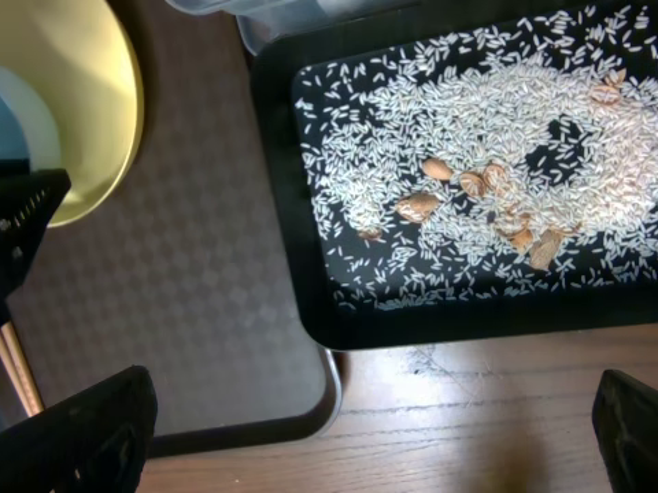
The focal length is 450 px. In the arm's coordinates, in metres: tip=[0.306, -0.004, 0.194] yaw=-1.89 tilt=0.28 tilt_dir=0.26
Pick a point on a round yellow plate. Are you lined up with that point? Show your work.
Round yellow plate: at (58, 40)
Going straight down, the gripper lands at: (417, 237)
Gap right in the image ~ -0.249 m
Gap up in the image ~ 0.128 m
Image right, in the arm's axes = (cos(yaw), sin(yaw)) = (cos(-1.89), sin(-1.89)) = (-0.314, -0.949)
Image up, in the arm's axes = (-sin(yaw), cos(yaw)) = (0.949, -0.314)
Move = gap right * image right + gap up * image up = -0.249 * (-0.314, -0.949) + 0.128 * (0.949, -0.314) = (0.200, 0.196) m
Goal = tip + move = (0.306, -0.004) + (0.200, 0.196) = (0.506, 0.192) m
Length of the move = sqrt(0.200**2 + 0.196**2) = 0.280 m
Lined up (within 0.02 m)? 0.280 >= 0.02, so no
